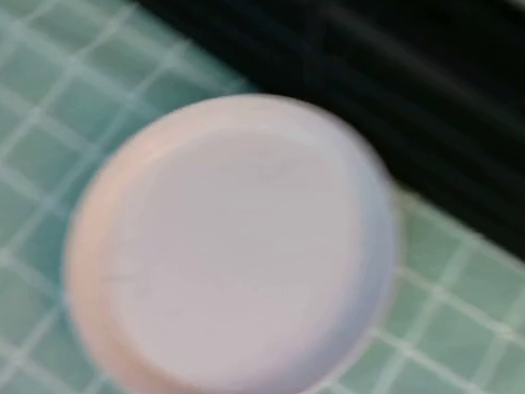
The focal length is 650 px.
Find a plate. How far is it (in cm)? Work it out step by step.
Location: (232, 239)
Edge pixels: (64, 276), (397, 237)
Span in the image = sqrt((397 - 64)^2 + (276 - 237)^2) = 335 px
Actual span ≈ 20.0 cm
Distance = focal length * actual span / span in the image = 650 * 20.0 / 335 = 38.8 cm
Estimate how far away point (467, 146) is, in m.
0.42
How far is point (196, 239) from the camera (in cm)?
41.3
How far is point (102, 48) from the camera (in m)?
0.47
